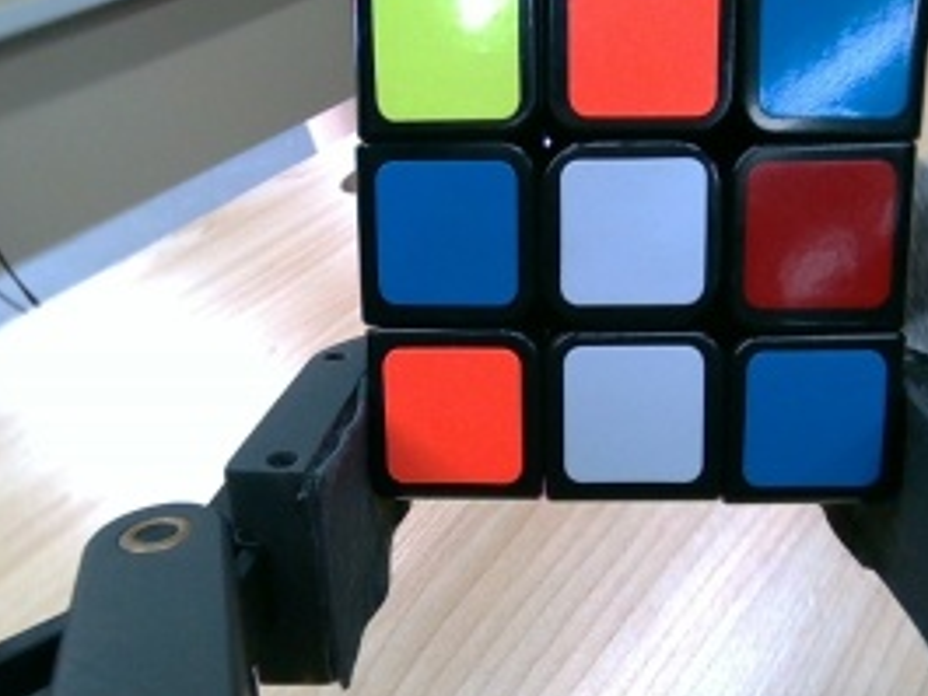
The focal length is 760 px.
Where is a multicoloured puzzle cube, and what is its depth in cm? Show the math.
Location: (639, 117)
Edge pixels: (362, 229), (905, 229)
Size in the image = 905 − 362 = 543 px
Physical size ≈ 5.9 cm
Distance from the camera = focal length × physical size ÷ size in the image = 760 × 5.9 ÷ 543 = 8.3 cm
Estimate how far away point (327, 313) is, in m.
0.353
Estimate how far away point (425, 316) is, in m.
0.086
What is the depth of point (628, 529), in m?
0.218
